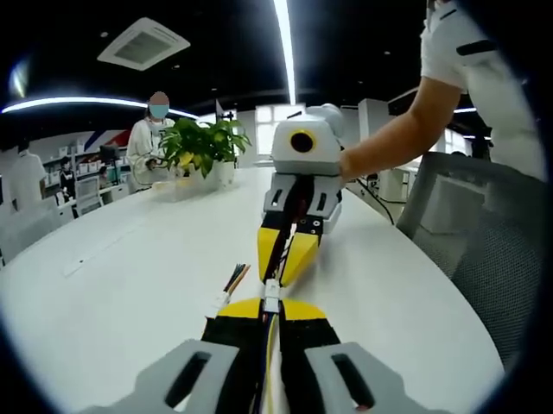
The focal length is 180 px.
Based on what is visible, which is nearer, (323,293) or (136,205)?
(323,293)

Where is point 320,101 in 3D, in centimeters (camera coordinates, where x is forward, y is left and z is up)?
(475.6, -144.1, 351.1)

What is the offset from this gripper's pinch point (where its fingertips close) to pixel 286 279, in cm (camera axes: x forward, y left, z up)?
(1.4, -1.2, -0.2)

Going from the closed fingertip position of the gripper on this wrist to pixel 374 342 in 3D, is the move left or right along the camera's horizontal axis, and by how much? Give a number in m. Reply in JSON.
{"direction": "right", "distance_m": 0.082}

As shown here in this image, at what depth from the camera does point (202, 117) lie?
518.3 centimetres

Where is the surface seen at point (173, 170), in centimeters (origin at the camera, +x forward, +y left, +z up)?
(68.3, 43.6, 18.8)

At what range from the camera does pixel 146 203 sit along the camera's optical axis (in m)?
0.595

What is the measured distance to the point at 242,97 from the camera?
4411mm

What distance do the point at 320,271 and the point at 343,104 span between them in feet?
20.458

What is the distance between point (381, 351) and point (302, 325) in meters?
0.088

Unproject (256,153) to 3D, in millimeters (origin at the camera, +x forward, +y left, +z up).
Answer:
(5561, 588, 1941)

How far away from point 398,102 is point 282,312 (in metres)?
5.813

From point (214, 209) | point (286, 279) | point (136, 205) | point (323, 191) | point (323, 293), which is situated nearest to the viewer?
point (286, 279)

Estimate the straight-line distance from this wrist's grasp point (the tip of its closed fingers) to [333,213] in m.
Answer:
0.093

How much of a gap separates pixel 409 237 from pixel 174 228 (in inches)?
18.66

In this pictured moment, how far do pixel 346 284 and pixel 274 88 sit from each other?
5.195 meters

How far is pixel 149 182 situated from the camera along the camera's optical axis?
114.4cm

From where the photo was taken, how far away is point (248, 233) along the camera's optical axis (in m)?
0.315

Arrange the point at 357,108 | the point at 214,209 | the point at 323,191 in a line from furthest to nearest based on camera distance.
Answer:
the point at 357,108, the point at 214,209, the point at 323,191

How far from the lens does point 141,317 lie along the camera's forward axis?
0.123 m

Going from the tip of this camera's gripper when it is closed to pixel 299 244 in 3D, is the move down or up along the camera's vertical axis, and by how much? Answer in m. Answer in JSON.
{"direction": "up", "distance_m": 0.025}

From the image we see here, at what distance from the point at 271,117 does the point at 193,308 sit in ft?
19.615

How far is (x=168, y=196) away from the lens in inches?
24.01

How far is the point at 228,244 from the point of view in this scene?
0.278 m

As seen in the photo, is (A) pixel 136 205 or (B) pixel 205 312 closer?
(B) pixel 205 312

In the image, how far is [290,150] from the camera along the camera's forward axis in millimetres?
191

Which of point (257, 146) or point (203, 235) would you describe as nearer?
point (203, 235)
